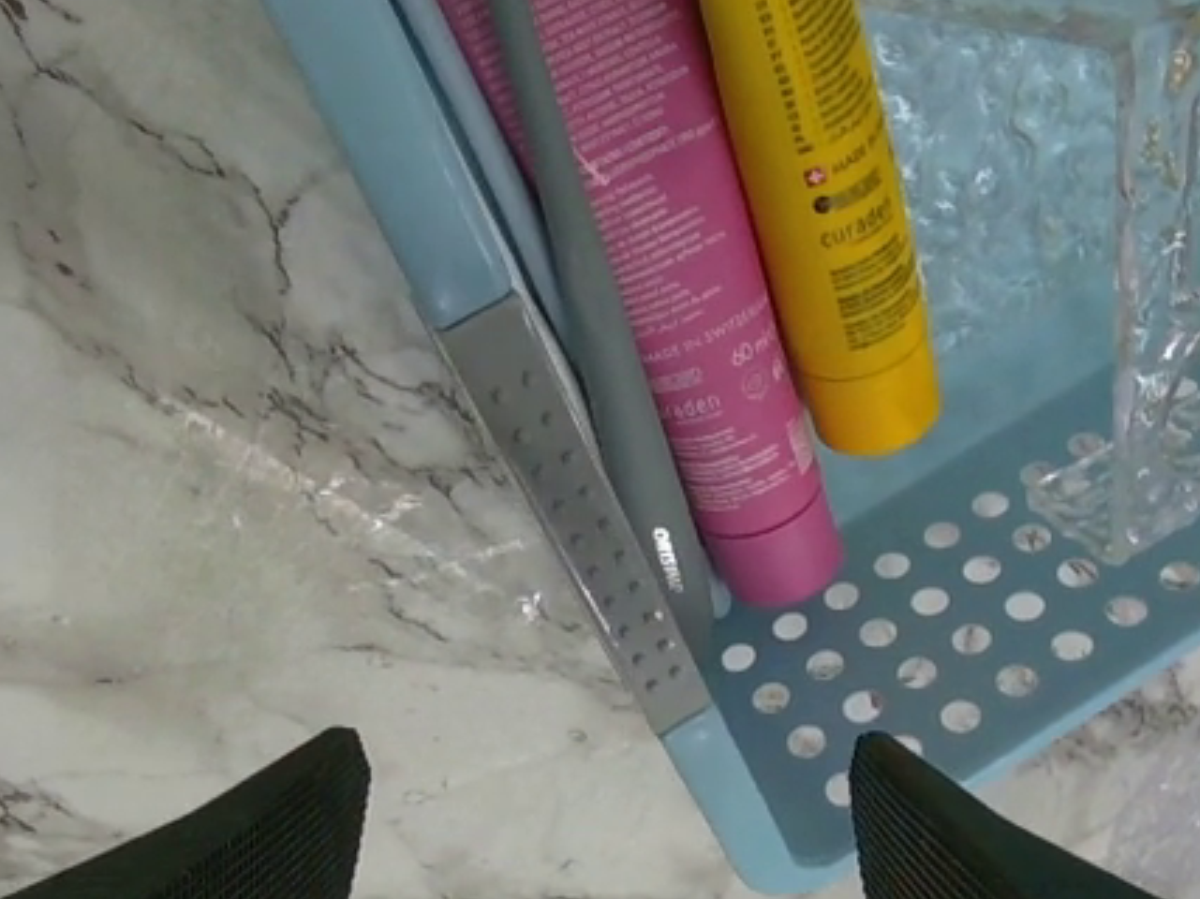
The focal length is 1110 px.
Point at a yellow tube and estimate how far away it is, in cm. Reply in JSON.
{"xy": [793, 60], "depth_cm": 18.0}
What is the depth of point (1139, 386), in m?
0.185
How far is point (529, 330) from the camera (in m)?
0.133
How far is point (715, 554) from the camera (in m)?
0.247
